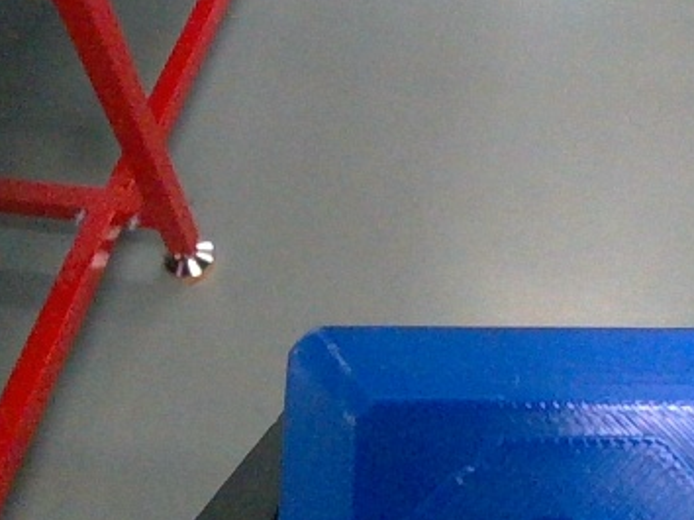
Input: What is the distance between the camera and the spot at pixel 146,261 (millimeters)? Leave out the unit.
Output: 1327
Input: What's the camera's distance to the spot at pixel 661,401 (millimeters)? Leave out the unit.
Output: 63
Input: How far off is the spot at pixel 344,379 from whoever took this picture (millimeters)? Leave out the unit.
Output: 65
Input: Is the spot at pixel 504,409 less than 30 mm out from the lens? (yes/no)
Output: No.
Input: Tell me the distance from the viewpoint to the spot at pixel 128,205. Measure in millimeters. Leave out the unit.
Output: 1203
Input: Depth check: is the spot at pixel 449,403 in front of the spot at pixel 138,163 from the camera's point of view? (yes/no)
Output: Yes.
